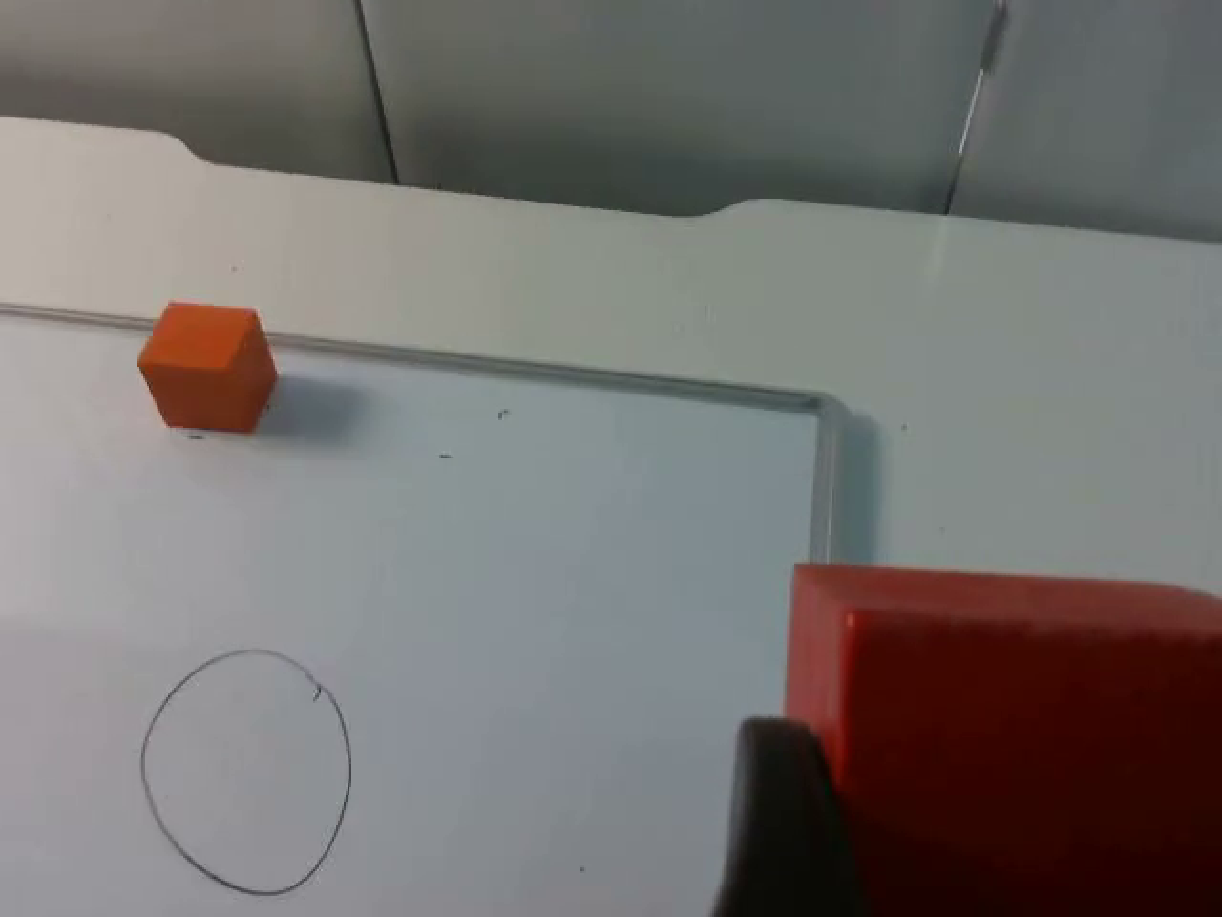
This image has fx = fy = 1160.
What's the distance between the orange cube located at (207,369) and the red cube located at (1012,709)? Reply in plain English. The Euclidean distance from the orange cube located at (207,369) to the red cube located at (1012,709) measures 0.566 metres.
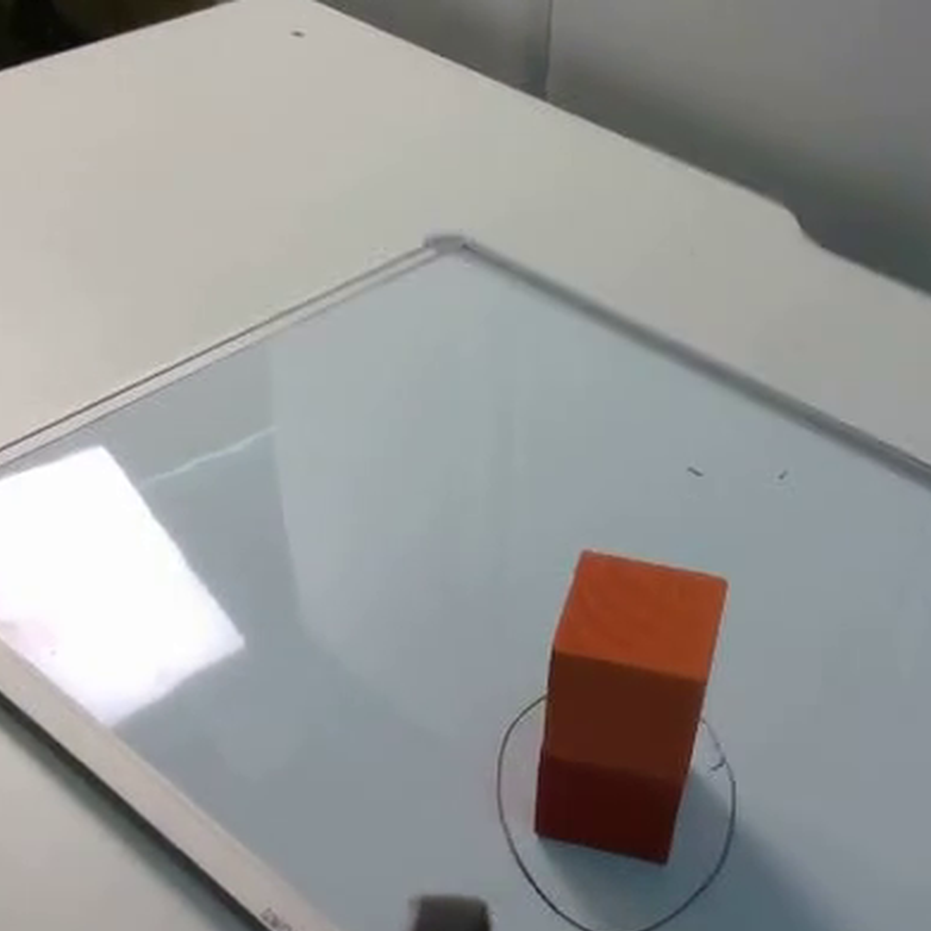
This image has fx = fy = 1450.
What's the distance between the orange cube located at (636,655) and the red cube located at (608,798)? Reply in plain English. The Euclidean distance from the orange cube located at (636,655) to the red cube located at (608,798) measures 0.068 metres.
